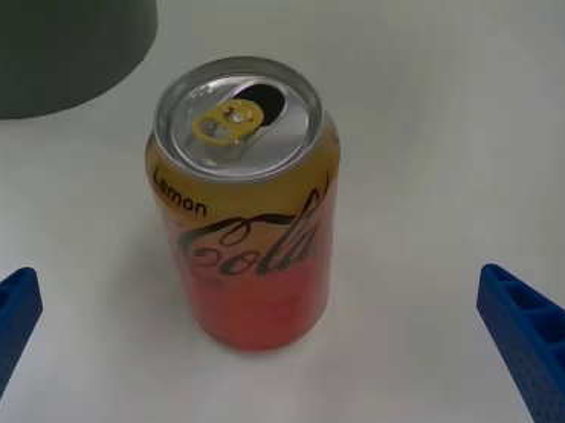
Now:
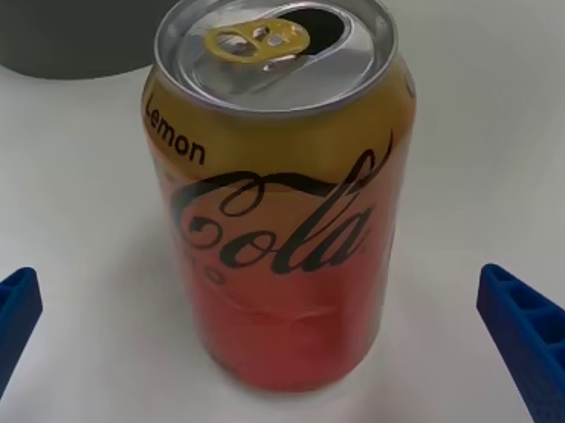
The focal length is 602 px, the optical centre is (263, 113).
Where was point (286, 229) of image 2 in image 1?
[265, 248]
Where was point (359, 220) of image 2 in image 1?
[312, 232]
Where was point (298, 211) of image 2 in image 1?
[273, 236]
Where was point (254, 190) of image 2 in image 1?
[243, 228]
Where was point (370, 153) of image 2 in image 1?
[315, 191]
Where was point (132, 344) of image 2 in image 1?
[141, 336]
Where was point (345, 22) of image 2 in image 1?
[285, 95]
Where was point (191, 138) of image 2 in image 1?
[195, 199]
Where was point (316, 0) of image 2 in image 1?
[261, 76]
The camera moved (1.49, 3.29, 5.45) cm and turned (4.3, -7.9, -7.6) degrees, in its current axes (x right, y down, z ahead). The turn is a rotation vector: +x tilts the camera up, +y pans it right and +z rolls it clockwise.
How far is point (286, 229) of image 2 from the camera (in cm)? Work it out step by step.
Match in image 1: (265, 248)
Lens distortion: small
Without the rotation = (265, 248) rotated by (-4.3, 7.9, 7.6) degrees = (328, 302)
Parallax in y = 302 − 229 = 73 px
Pixels from centre = 302 − 113 = 189 px
Depth = (focal length × move down − pixels from centre × move ahead) / parallax = (602 × 3.29 − 189 × 5.45) / 73 = (1980.58 − 1030.05) / 73 = 950.53 / 73 = 13.0 cm
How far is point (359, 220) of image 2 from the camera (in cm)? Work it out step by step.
Match in image 1: (312, 232)
Lens distortion: small
Without the rotation = (312, 232) rotated by (-4.3, 7.9, 7.6) degrees = (378, 294)
Parallax in y = 294 − 220 = 74 px
Pixels from centre = 294 − 113 = 181 px
Depth = (focal length × move down − pixels from centre × move ahead) / parallax = (602 × 3.29 − 181 × 5.45) / 74 = (1980.58 − 986.45) / 74 = 994.13 / 74 = 13.4 cm
